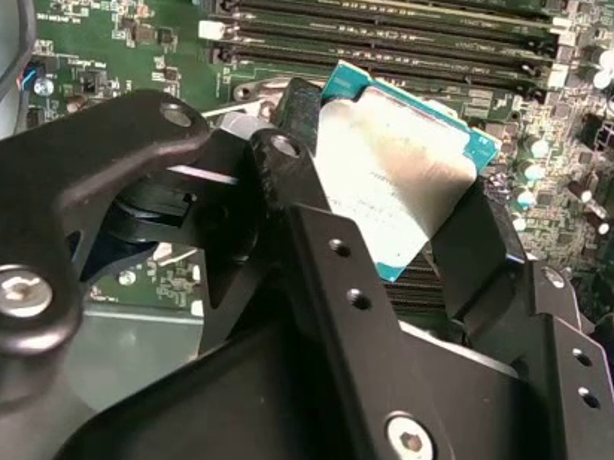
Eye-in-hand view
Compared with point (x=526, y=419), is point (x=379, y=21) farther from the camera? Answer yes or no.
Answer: Yes
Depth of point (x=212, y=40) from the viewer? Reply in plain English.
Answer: From where the picture was taken, point (x=212, y=40) is about 24.3 cm away.
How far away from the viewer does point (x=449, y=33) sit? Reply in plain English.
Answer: The photo places point (x=449, y=33) at a depth of 24.9 cm.
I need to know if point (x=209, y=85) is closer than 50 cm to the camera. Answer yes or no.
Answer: Yes
